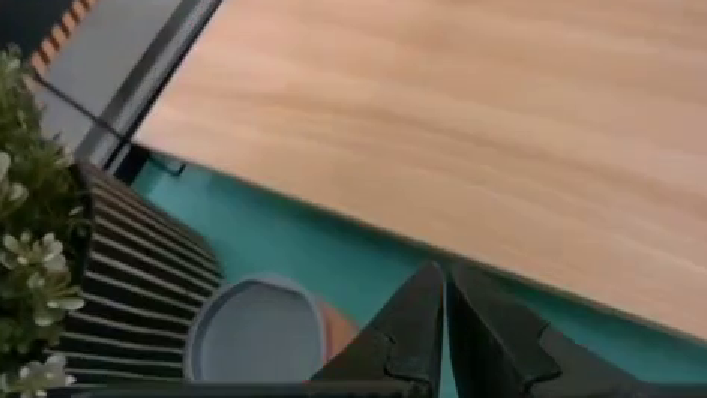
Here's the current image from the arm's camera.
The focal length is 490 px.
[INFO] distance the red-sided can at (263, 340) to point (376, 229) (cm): 8
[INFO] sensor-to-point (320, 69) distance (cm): 32
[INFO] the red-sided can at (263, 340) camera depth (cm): 22
